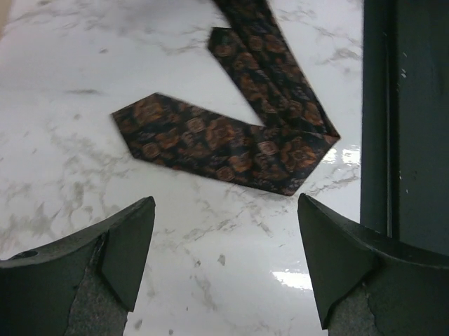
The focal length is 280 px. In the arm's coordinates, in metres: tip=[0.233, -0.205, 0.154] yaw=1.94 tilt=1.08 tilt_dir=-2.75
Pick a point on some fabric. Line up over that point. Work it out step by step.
Fabric: pixel (169, 132)
Spot straight below the gripper: (233, 213)
Offset right in the picture ≈ -0.069 m
Offset up in the picture ≈ 0.087 m
Picture right, in the arm's axes = (cos(yaw), sin(yaw)) = (cos(1.94), sin(1.94)) = (-0.361, 0.933)
Picture up, in the arm's axes = (-sin(yaw), cos(yaw)) = (-0.933, -0.361)
Move = offset right × picture right + offset up × picture up = -0.069 × (-0.361, 0.933) + 0.087 × (-0.933, -0.361) = (-0.056, -0.096) m
Target = tip + move = (0.233, -0.205) + (-0.056, -0.096) = (0.177, -0.301) m
Length of the move = √((-0.056)² + (-0.096)²) = 0.111 m
Lined up to begin with (within 0.02 m)? 0.111 ≥ 0.02, so no
